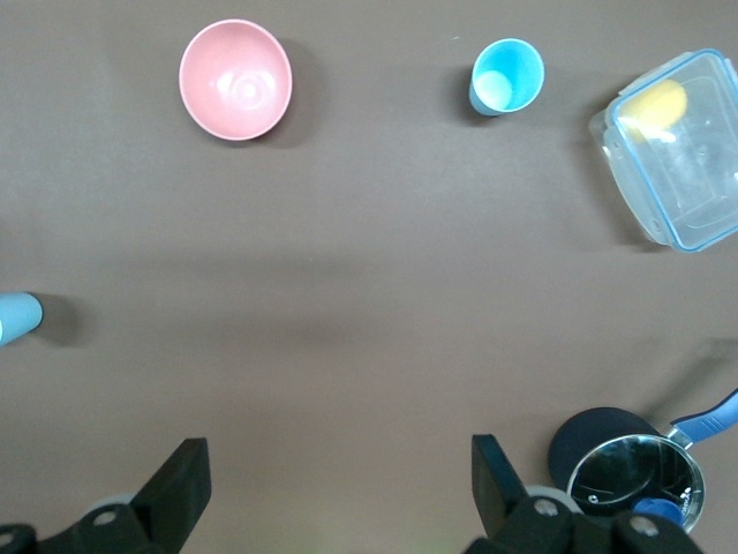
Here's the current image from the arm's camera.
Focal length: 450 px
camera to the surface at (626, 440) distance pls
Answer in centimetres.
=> Maybe 55.4cm.
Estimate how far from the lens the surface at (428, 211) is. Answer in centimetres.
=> It's roughly 59.0cm from the lens.
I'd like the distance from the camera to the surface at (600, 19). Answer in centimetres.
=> Maybe 54.2cm.
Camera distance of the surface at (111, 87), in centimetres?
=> Approximately 57.7cm.
